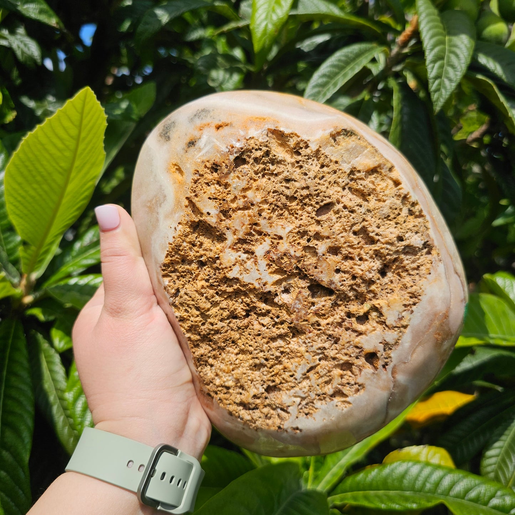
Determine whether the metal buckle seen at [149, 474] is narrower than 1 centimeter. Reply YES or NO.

NO

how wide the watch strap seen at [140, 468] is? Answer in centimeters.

2.2 centimeters

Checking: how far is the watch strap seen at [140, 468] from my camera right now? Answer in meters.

0.287 meters

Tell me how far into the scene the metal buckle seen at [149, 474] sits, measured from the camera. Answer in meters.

0.285 meters

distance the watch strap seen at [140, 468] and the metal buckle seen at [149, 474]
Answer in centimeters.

0.5 centimeters

